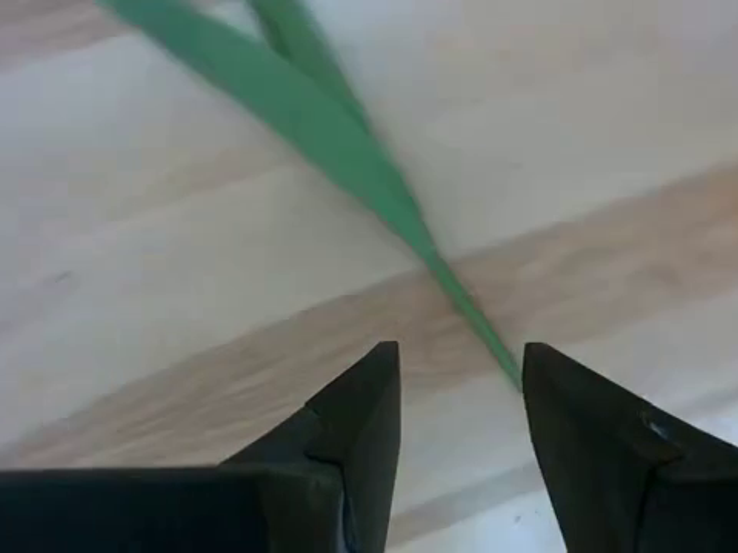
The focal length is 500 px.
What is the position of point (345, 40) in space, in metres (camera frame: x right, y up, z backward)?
(-0.006, 0.066, -0.141)

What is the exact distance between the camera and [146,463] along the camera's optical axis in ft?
0.593

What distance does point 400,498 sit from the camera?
194 mm

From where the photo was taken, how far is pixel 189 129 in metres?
0.146

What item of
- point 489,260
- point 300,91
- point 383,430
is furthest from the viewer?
point 489,260

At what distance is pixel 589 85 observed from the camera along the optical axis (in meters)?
0.148

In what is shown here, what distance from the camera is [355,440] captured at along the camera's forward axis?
6.3 centimetres

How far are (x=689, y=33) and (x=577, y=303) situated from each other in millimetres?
93

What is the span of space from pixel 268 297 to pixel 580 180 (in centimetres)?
10.8

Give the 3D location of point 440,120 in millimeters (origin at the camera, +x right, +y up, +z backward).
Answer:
(22, 47, -149)

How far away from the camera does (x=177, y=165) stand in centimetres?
14.9

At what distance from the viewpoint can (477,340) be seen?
0.174 meters

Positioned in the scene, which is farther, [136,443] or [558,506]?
[136,443]

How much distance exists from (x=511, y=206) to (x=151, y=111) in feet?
0.361

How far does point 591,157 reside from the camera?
0.155 meters

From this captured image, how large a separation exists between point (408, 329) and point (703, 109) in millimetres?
122
